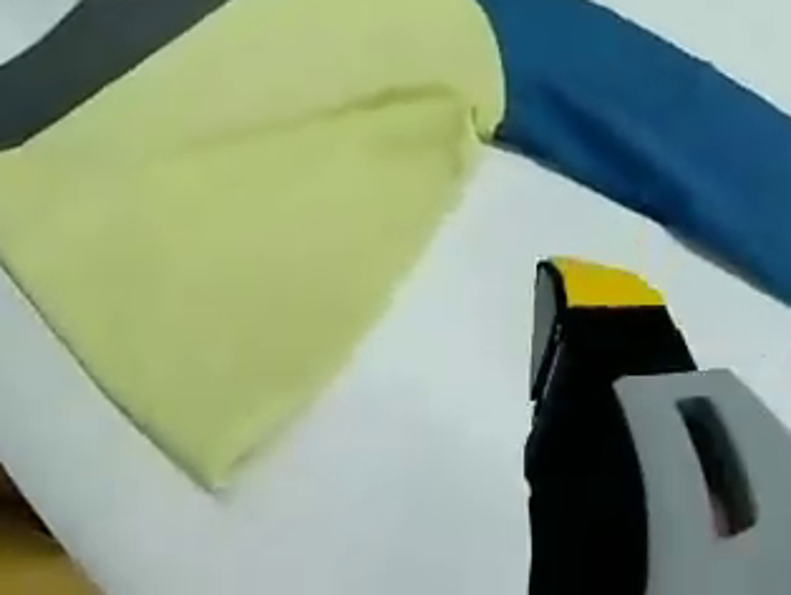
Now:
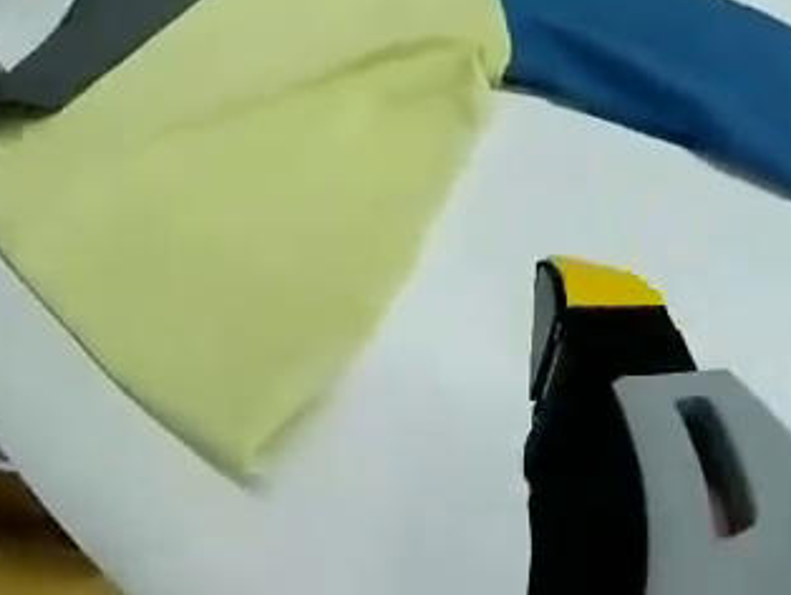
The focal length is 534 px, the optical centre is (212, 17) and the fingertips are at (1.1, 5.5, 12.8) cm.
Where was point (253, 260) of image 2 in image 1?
[238, 286]
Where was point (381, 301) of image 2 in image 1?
[357, 335]
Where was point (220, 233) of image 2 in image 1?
[209, 257]
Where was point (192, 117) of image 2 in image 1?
[189, 139]
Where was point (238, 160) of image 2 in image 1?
[230, 187]
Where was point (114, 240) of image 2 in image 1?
[107, 254]
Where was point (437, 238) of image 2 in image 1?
[416, 281]
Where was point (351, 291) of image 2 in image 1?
[328, 324]
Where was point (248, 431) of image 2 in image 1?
[223, 447]
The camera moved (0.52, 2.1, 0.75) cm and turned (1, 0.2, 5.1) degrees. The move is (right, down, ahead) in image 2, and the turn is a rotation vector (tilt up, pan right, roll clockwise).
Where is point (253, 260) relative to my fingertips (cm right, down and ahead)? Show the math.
Match in image 1: (238, 286)
Lens distortion: too large to triangulate
Depth ≈ 20.7 cm
Right of the camera ≈ 1.7 cm
Down from the camera ≈ 10.2 cm
Offset = (right, down, depth) - fingertips = (1.7, 10.2, 20.7) - (1.1, 5.5, 12.8) = (0.6, 4.7, 7.9) cm
Would closing now pinch that exact spot? no
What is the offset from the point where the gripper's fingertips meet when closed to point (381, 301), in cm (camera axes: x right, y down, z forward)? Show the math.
Match in image 1: (357, 335)
Lens distortion: too large to triangulate
Depth ≈ 17.0 cm
Right of the camera ≈ 6.2 cm
Down from the camera ≈ 10.5 cm
Offset = (right, down, depth) - fingertips = (6.2, 10.5, 17.0) - (1.1, 5.5, 12.8) = (5.1, 5.0, 4.2) cm
Would closing now pinch that exact spot? no
